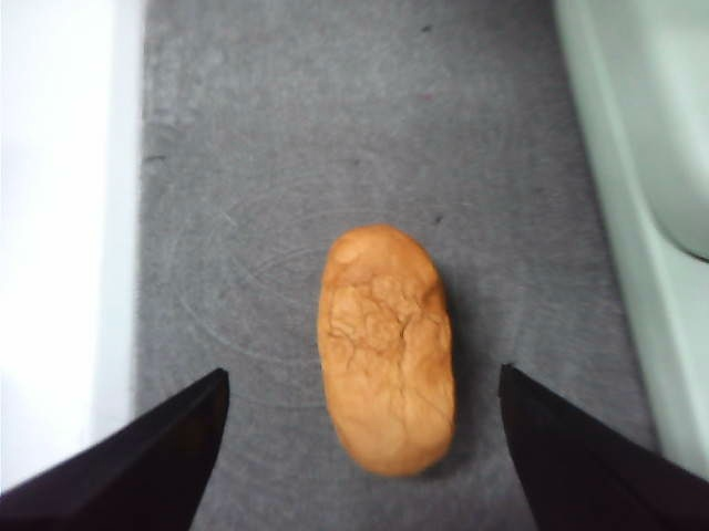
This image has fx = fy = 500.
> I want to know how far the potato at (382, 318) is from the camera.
around 7.1 inches
